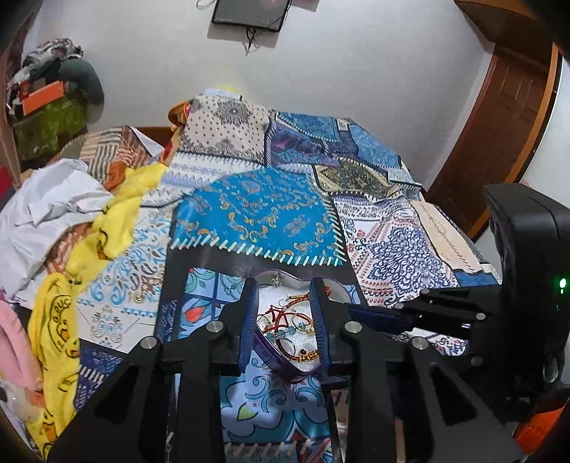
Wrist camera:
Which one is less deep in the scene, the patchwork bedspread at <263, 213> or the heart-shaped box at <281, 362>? the heart-shaped box
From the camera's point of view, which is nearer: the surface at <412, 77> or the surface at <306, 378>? the surface at <306, 378>
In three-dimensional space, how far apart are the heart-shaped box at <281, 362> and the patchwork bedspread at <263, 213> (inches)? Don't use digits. eight inches
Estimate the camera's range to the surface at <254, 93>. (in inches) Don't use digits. forty-eight inches
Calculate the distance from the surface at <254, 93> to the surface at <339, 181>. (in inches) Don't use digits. forty-four inches
